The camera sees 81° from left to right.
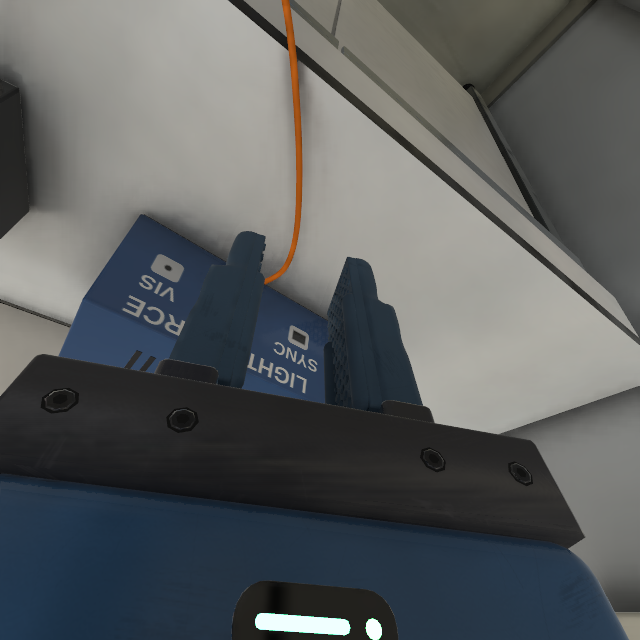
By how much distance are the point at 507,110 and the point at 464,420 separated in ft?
2.546

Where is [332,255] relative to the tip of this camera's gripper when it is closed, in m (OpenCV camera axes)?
(0.019, -0.035, 0.156)

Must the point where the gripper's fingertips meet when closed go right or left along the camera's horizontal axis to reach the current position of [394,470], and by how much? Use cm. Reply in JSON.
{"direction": "right", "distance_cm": 2.1}

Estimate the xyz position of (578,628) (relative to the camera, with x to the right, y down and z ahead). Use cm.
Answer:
(3.4, 4.1, 5.0)

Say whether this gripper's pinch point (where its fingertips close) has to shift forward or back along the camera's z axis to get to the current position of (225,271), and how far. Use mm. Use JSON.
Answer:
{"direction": "back", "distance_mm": 39}

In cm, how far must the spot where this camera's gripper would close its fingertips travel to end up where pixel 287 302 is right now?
19.2

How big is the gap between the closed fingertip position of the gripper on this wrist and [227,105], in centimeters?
14.3

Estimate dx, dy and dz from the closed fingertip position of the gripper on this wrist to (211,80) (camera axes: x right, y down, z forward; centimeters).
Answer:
(-5.4, -12.1, 6.6)

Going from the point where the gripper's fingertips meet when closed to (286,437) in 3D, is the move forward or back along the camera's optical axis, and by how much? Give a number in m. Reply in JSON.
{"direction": "back", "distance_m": 0.090}

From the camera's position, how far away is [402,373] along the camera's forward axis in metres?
0.098

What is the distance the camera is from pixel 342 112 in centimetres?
22.5

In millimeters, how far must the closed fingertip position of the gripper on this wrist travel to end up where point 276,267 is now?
176

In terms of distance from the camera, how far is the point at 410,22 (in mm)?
901

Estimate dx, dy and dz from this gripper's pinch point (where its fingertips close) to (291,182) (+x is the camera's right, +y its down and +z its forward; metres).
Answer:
(-0.011, -0.078, 0.110)

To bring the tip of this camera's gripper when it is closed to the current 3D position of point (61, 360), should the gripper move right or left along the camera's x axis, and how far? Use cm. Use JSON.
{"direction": "left", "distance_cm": 3.4}

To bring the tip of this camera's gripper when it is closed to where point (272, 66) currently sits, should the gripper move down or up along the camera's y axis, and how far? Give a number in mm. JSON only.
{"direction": "up", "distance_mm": 124}

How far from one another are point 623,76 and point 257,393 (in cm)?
89.4

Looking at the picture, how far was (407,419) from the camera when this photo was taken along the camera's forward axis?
7.3cm

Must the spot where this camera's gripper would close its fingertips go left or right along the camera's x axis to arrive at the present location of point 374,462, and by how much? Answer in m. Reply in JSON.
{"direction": "right", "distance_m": 0.018}

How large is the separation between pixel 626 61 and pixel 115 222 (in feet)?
2.832
